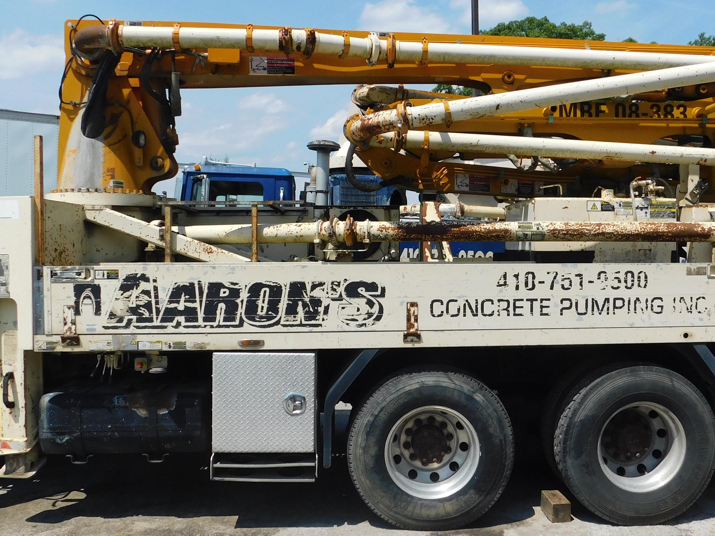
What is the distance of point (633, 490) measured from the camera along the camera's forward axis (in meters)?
4.63

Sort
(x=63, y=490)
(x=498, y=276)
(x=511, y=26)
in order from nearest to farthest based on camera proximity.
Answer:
(x=498, y=276) < (x=63, y=490) < (x=511, y=26)

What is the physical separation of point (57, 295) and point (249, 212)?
61.6 inches

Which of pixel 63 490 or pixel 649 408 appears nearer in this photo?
pixel 649 408

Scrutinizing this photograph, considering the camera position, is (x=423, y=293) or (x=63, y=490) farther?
(x=63, y=490)

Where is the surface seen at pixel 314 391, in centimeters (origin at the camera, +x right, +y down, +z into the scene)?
(-26, 75, 455)

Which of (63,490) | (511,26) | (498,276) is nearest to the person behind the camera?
(498,276)

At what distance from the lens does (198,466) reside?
6.09 meters

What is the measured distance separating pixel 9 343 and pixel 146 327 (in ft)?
2.67

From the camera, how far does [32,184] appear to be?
521 inches

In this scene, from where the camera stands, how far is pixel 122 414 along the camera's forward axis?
471cm

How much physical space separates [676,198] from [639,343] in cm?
137

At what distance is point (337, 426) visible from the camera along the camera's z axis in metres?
7.01

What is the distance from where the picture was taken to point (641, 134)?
5518 mm

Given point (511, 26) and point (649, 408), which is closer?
point (649, 408)

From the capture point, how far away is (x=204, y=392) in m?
4.75

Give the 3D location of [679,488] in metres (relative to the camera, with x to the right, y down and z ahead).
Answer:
(2.08, 1.43, 4.61)

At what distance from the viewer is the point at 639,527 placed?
4633 mm

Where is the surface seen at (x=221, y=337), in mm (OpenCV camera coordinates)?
(-819, 420, 4561)

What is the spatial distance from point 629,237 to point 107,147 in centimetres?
361

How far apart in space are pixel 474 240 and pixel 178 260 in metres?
2.14

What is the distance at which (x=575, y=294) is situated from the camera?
450 cm

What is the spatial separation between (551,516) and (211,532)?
2.18 metres
